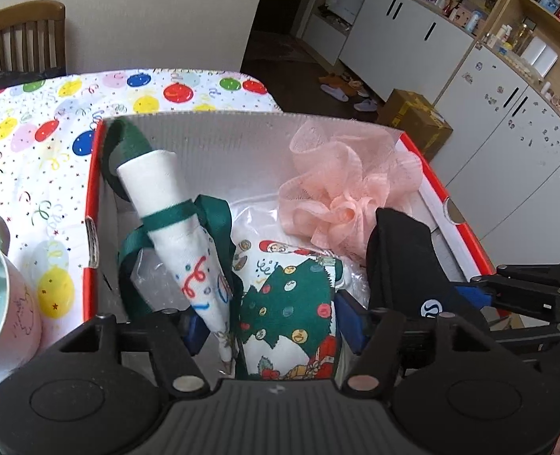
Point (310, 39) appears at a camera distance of 2.49 metres.
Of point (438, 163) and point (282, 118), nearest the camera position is point (282, 118).
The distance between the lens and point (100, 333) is 0.08 metres.
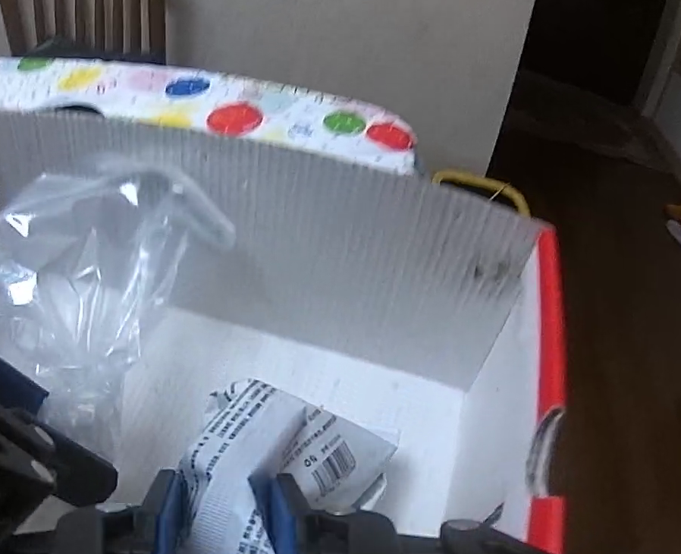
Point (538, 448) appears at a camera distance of 0.15 metres.
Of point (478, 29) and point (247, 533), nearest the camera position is point (247, 533).
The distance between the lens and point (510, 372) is 0.20 metres.
